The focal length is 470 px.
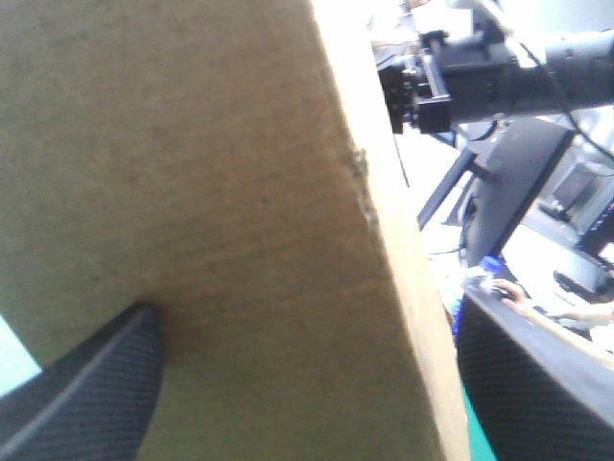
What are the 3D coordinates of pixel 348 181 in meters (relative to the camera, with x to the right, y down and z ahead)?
(0.010, -0.005, 0.099)

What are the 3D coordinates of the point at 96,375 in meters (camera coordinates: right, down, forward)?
(-0.038, 0.031, 0.087)

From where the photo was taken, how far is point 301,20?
91mm

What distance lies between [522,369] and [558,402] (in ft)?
0.040

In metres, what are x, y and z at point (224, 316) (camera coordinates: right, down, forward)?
(-0.019, 0.027, 0.116)

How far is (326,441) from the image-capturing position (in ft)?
0.407

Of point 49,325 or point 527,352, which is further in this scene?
point 49,325

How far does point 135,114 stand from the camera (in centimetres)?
10.1

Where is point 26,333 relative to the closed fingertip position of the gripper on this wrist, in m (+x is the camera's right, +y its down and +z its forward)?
(-0.074, 0.002, 0.006)

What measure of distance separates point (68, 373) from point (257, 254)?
43mm

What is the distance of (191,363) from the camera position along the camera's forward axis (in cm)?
12.2

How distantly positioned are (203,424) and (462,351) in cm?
7.0

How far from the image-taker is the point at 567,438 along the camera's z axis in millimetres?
74

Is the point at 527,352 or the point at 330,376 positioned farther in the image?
the point at 330,376

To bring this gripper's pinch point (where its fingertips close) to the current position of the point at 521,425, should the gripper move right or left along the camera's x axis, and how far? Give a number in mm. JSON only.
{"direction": "right", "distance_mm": 39}

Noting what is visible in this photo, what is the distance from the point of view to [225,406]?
0.125 m

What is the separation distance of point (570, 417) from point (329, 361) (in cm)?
5.5

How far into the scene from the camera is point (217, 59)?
9.5cm

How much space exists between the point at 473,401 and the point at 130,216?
0.090 metres

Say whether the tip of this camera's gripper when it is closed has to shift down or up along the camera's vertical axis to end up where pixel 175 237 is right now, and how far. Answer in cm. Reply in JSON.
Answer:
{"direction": "up", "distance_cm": 2.4}

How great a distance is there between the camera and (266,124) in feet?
0.321

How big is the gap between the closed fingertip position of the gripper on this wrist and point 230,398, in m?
0.028

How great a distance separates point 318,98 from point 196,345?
6.9 centimetres

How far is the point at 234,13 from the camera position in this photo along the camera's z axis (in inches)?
3.63
